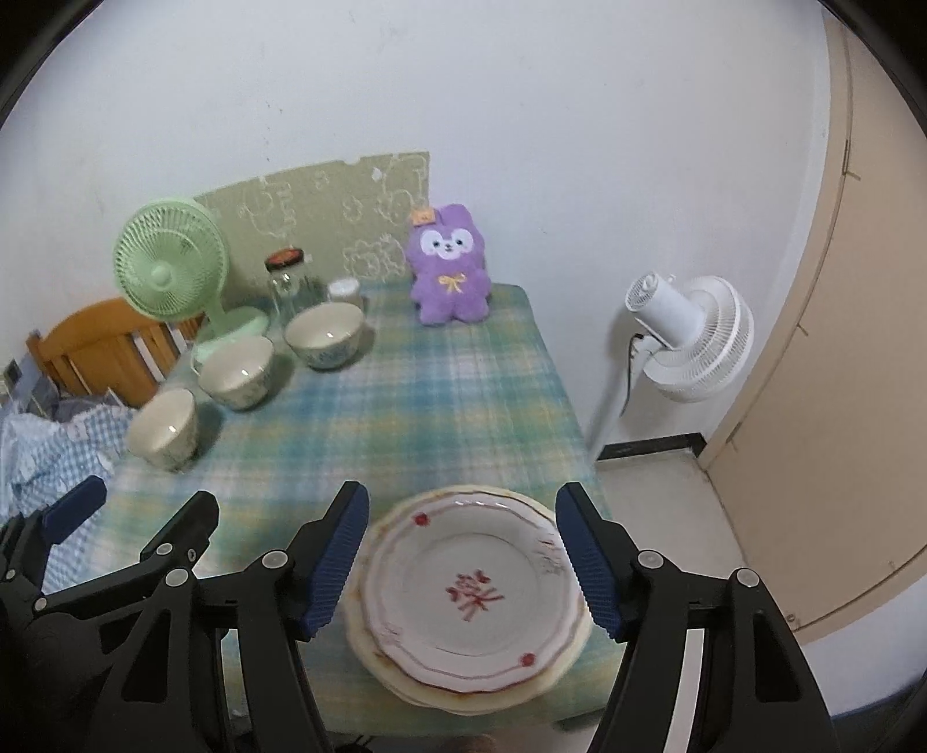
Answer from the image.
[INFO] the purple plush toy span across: 125 millimeters
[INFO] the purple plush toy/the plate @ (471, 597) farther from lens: the purple plush toy
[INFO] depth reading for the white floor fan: 584 millimeters
